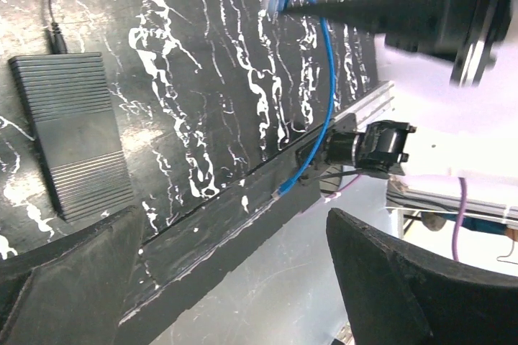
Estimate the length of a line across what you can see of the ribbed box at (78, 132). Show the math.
Physical span ~ 6.8 cm
Edges: (36, 145), (116, 121)
Span in pixels = sqrt((116 - 36)**2 + (145 - 121)**2) = 84 px
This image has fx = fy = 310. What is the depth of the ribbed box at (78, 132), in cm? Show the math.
Depth = focal length * physical span / span in pixels = 310 * 6.8 / 84 = 25.1 cm
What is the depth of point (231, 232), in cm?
45.0
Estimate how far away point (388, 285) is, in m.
0.088
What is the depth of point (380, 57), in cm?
69.2
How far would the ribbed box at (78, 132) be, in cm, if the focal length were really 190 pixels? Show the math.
Depth = focal length * physical span / span in pixels = 190 * 6.8 / 84 = 15.4 cm
